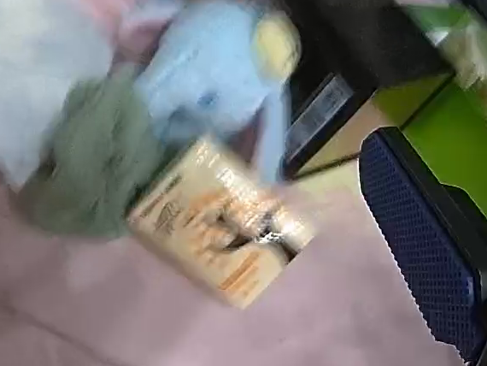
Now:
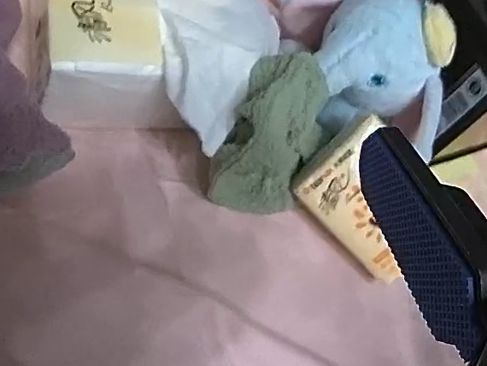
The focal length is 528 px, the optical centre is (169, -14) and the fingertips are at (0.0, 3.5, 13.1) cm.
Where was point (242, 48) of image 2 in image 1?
[54, 78]
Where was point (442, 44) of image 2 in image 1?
[275, 60]
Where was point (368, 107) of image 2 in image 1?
[205, 128]
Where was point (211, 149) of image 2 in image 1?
[17, 182]
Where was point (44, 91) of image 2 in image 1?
out of view
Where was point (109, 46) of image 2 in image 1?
out of view
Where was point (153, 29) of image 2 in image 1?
out of view
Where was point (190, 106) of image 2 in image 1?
out of view
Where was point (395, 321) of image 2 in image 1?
[253, 348]
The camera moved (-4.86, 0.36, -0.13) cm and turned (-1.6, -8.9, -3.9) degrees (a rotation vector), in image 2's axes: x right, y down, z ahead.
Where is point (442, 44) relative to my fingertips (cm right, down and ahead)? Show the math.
Same point in image 1: (275, 60)
Lens distortion: too large to triangulate
Depth ≈ 22.9 cm
Right of the camera ≈ 13.2 cm
Down from the camera ≈ 2.8 cm
Offset = (right, down, depth) - fingertips = (13.2, 2.8, 22.9) - (0.0, 3.5, 13.1) = (13.2, -0.7, 9.8) cm
Would the fingertips close on that exact spot? no
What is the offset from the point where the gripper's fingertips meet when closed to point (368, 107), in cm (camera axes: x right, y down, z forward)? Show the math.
Same point in image 1: (205, 128)
Lens distortion: too large to triangulate
Depth ≈ 24.5 cm
Right of the camera ≈ 9.9 cm
Down from the camera ≈ 6.0 cm
Offset = (right, down, depth) - fingertips = (9.9, 6.0, 24.5) - (0.0, 3.5, 13.1) = (9.9, 2.5, 11.4) cm
Would the fingertips close on that exact spot? no
